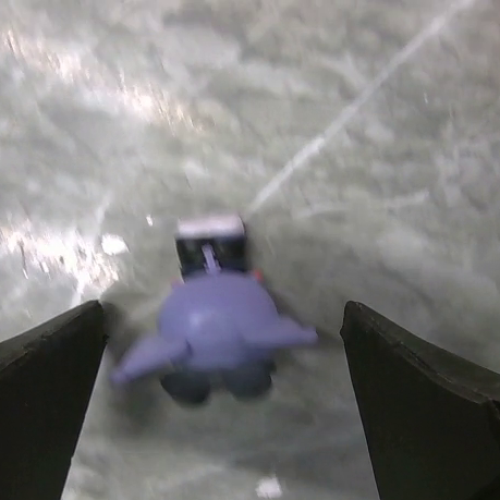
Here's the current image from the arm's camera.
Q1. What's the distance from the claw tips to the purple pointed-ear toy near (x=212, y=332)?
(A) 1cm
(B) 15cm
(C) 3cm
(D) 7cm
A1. C

